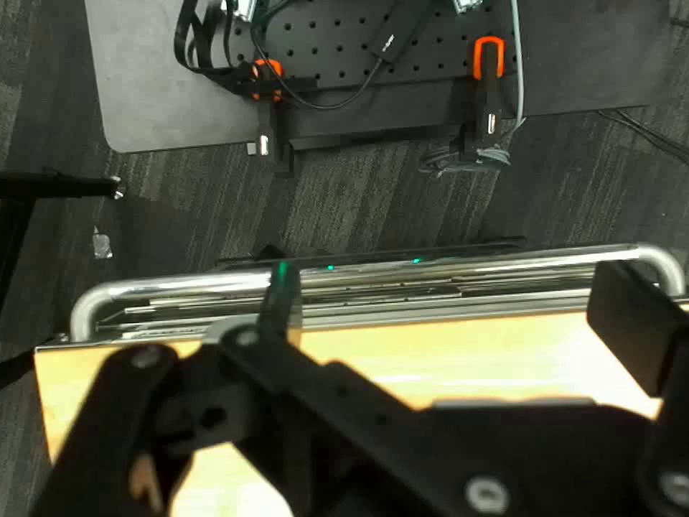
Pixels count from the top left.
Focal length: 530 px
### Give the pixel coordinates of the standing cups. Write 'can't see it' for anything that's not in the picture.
can't see it

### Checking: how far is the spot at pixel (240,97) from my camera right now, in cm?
54

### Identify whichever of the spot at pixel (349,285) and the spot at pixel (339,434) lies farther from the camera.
spot at pixel (349,285)

